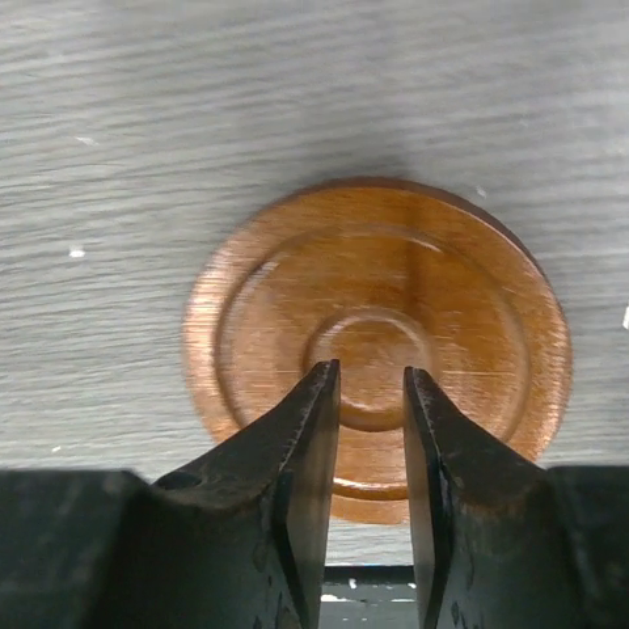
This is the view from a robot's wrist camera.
Q1. Is the glossy brown coaster at (372, 275) positioned less than 1 centimeter from the arm's fingertips?
A1. no

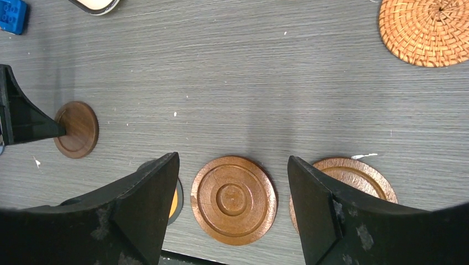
Q2. Is the glossy brown coaster at (233, 198) positioned less than 27 centimeters from the arm's fingertips?
A2. yes

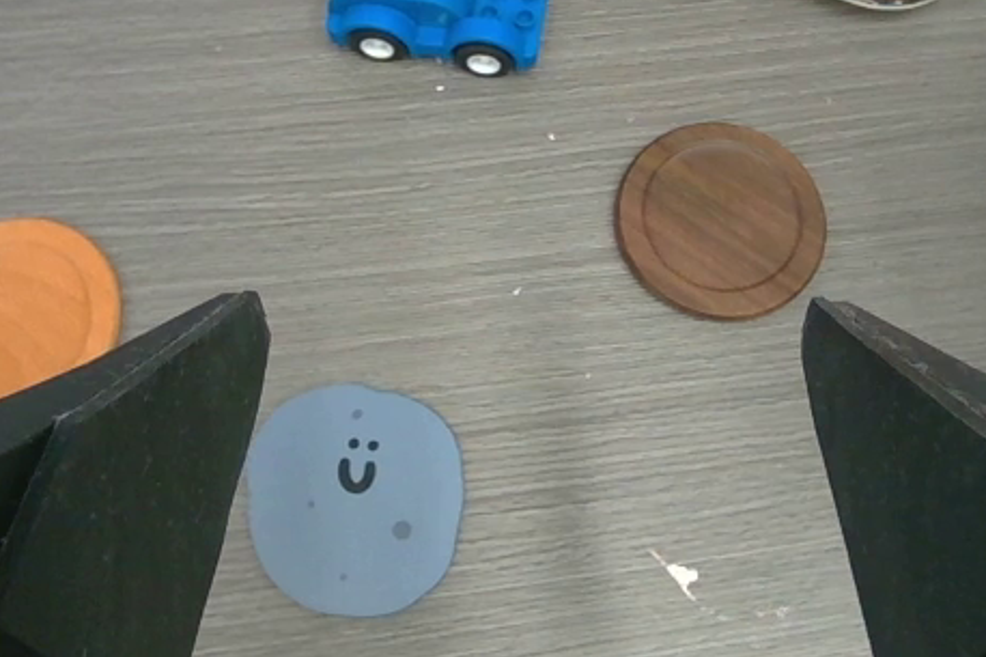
Q3. Is the blue coaster at (356, 485) positioned less than 18 centimeters from the arm's fingertips?
A3. no

